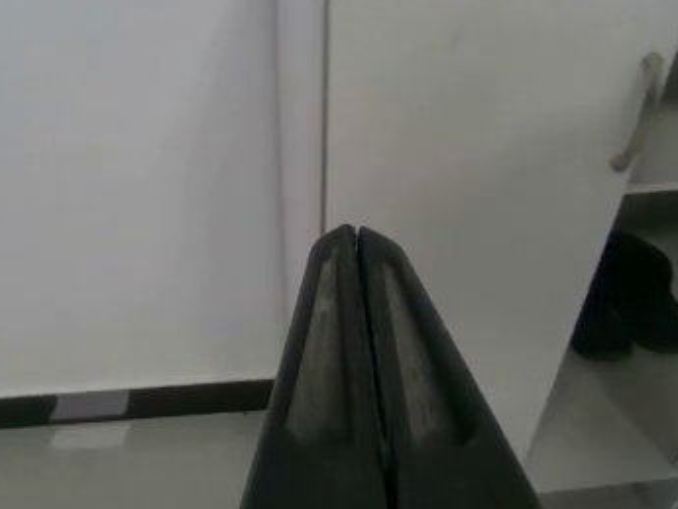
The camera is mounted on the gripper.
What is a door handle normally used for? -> Pulling a door open or closed.
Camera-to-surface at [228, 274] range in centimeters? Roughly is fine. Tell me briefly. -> I'd estimate 91 cm.
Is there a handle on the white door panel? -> Yes, the panel has a handle near its right edge.
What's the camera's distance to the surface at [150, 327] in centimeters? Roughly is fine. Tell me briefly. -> Depth: 95 cm.
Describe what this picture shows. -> Dark gripper fingers point toward a white cabinet with an open door, with dark items on a shelf inside at the right and a dark strip along the bottom of the white surface at the left.
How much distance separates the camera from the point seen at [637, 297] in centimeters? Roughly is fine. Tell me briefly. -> Somewhere near 79 cm.
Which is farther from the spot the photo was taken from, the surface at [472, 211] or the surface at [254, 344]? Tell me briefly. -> The farther one is the surface at [254, 344].
